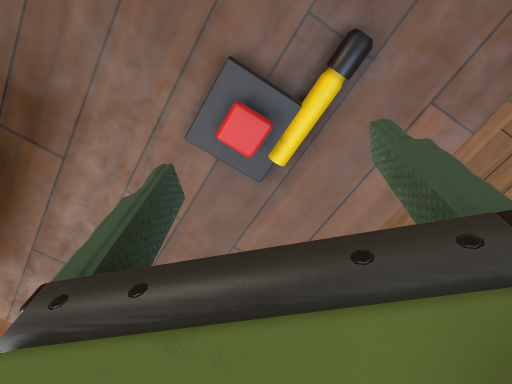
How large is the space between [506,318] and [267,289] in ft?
0.127

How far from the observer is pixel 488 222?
67 millimetres

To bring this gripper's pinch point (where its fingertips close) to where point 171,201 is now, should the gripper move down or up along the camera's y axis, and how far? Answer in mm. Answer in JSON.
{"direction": "down", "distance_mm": 22}

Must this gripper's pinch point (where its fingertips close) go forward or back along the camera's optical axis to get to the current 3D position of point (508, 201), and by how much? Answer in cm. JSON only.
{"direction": "back", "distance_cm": 9.7}

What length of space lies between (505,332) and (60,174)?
0.460 meters

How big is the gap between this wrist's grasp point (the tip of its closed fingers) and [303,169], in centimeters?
20.9

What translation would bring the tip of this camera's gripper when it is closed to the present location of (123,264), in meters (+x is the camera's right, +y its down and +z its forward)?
(-0.059, 0.044, -0.062)

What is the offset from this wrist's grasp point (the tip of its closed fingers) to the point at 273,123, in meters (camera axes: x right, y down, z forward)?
(0.010, -0.056, 0.161)

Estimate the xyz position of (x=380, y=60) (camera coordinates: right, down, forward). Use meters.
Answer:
(0.126, -0.133, 0.328)

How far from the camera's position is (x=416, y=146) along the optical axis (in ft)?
0.427

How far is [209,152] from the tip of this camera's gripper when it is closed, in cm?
19.2

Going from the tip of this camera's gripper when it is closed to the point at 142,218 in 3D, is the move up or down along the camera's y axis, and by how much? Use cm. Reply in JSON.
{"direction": "down", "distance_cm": 2.8}

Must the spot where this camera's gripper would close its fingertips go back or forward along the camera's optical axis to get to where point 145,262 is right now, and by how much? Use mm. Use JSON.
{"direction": "back", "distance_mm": 47}

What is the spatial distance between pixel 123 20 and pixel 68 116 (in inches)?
5.03

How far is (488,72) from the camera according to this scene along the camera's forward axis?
328 mm

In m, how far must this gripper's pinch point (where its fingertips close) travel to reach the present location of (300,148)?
0.199

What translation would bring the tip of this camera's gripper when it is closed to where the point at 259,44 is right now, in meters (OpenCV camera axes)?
(-0.005, -0.132, 0.142)

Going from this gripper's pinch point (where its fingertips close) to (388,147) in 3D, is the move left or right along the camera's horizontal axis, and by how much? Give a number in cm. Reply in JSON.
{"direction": "right", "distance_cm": 5.0}

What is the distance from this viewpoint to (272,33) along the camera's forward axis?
1.054ft

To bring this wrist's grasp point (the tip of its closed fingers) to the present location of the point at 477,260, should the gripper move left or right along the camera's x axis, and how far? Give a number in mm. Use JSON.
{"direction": "right", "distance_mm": 32}
